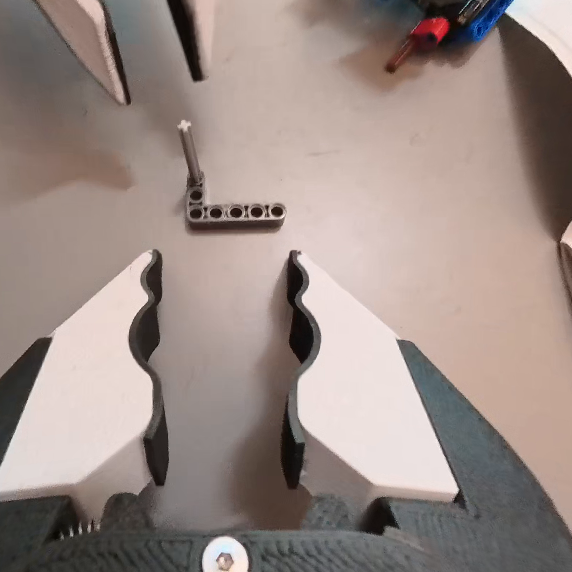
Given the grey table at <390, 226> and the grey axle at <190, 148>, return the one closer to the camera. The grey axle.
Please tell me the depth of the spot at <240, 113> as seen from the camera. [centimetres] About 17.4 centimetres.
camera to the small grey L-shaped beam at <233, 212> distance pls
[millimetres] About 159 millimetres.
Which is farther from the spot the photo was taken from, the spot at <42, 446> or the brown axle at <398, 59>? The brown axle at <398, 59>.
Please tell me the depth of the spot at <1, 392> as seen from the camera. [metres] About 0.069 metres.
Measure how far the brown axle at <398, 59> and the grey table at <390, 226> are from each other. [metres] About 0.076 metres.
